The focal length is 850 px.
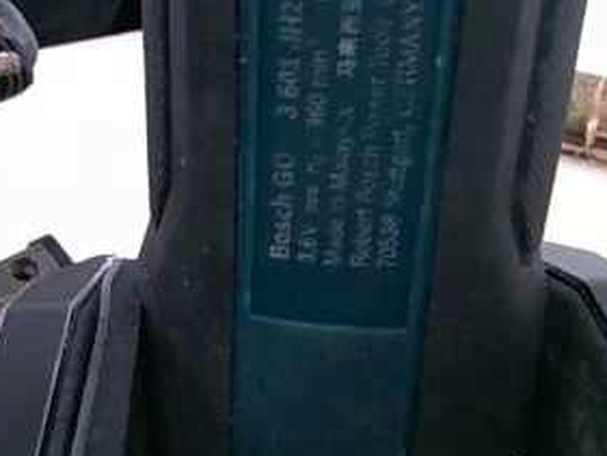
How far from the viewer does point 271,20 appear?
62 mm

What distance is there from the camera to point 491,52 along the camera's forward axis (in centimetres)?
6.3

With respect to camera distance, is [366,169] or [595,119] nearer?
[366,169]

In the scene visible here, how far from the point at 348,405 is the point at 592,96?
0.511 metres

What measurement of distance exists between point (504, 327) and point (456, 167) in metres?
0.016

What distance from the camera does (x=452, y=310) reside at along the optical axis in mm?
69

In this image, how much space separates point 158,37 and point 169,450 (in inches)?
1.50

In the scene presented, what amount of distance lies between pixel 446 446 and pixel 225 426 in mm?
19

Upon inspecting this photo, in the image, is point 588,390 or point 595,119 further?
point 595,119

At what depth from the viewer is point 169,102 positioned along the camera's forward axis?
0.068m

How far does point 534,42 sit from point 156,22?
2.9 cm

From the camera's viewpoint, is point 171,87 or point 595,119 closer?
point 171,87

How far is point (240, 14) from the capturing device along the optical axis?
62 millimetres

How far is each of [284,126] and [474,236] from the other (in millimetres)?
17

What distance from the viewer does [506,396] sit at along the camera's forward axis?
7.5 centimetres

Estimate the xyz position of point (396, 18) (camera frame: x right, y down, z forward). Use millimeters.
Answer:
(7, -15, 62)

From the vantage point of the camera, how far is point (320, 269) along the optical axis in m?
0.067

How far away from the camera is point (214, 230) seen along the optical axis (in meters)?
0.068

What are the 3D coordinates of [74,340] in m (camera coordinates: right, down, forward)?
(-0.020, 0.010, 0.072)

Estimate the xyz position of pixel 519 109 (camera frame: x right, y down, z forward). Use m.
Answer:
(0.016, -0.009, 0.066)

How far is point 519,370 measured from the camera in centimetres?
7.6
